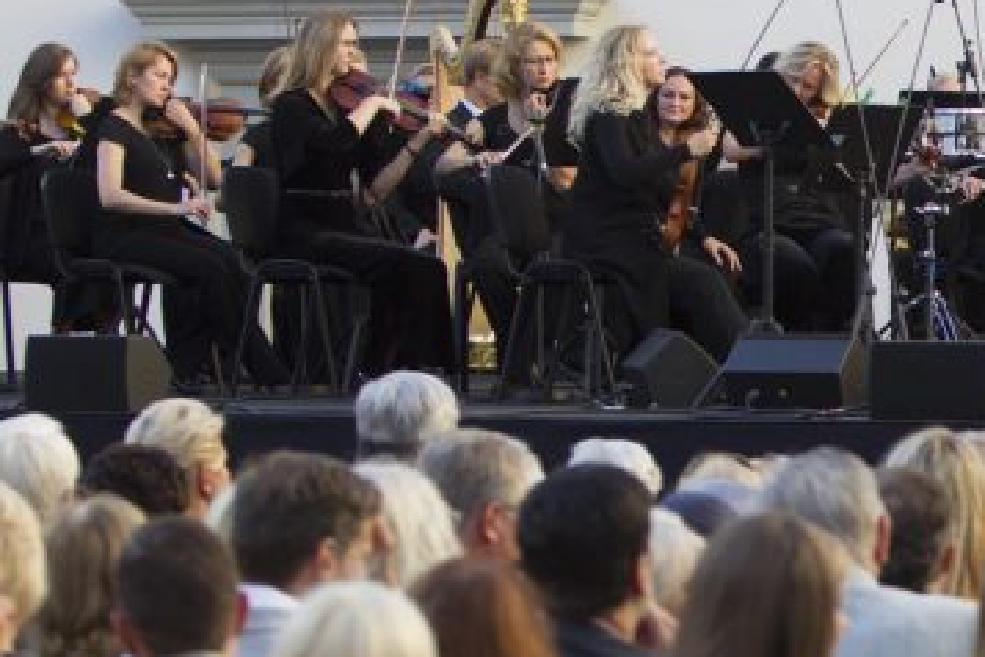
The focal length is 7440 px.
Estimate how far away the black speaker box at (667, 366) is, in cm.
2553.1
